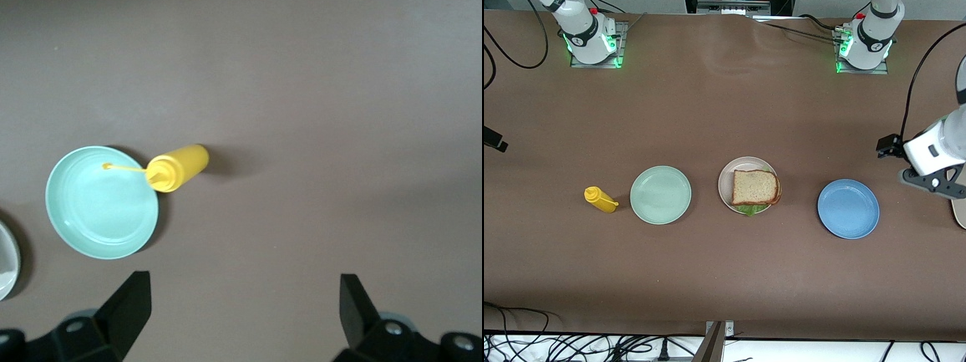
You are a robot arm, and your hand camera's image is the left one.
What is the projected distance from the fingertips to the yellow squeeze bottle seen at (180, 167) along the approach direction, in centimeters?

Something like 26.0cm.

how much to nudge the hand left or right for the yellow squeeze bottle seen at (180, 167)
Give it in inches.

Should be 4.0in left.

